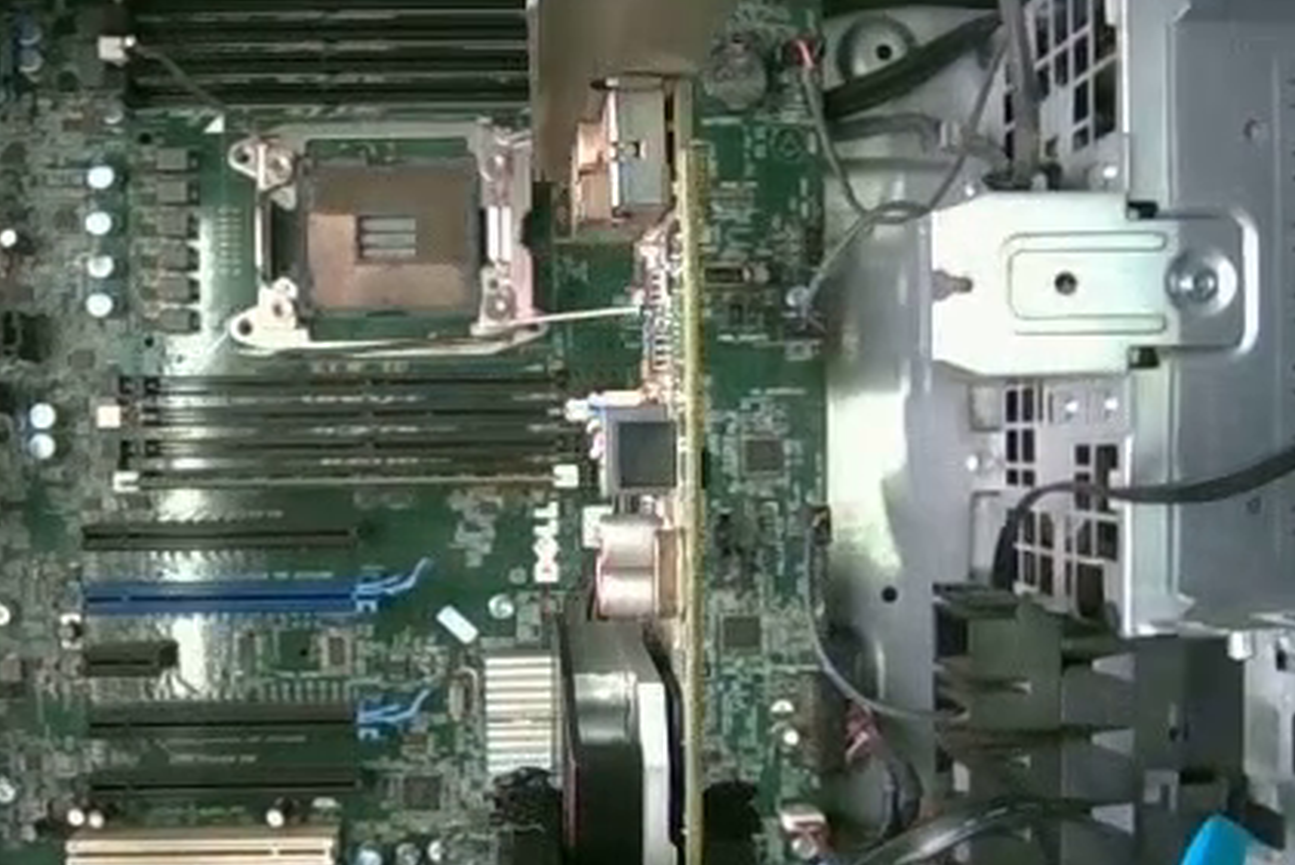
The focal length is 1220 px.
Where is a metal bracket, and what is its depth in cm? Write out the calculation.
Location: (1050, 281)
Opposite edges: (933, 284), (1250, 284)
Size in the image = 1250 - 933 = 317 px
Physical size: about 8.7 cm
Depth = focal length * physical size / size in the image = 1220 * 8.7 / 317 = 33.5 cm
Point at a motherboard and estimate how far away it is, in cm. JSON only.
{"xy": [306, 404], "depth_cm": 39.6}
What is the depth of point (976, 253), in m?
0.320
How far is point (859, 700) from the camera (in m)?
0.398
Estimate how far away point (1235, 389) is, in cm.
32.3
